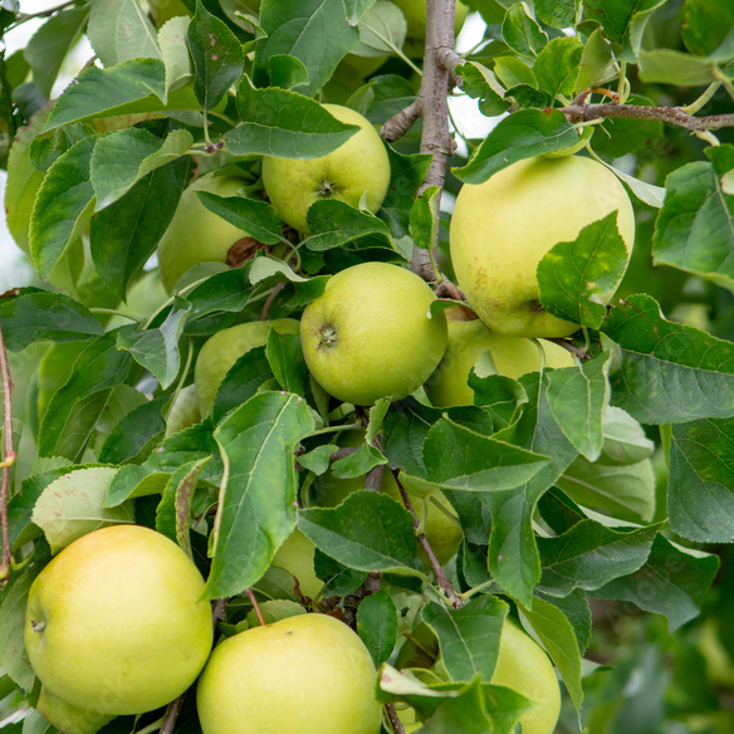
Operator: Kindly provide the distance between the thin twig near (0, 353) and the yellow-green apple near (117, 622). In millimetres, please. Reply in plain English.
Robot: ~128 mm
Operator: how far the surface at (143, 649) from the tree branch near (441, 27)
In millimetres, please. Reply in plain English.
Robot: Just about 315 mm.
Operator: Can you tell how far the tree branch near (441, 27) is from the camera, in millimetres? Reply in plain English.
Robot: Roughly 658 mm.
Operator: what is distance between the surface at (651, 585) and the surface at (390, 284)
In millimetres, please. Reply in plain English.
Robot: Just about 187 mm.
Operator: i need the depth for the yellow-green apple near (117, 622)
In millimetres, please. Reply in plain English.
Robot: Approximately 522 mm.
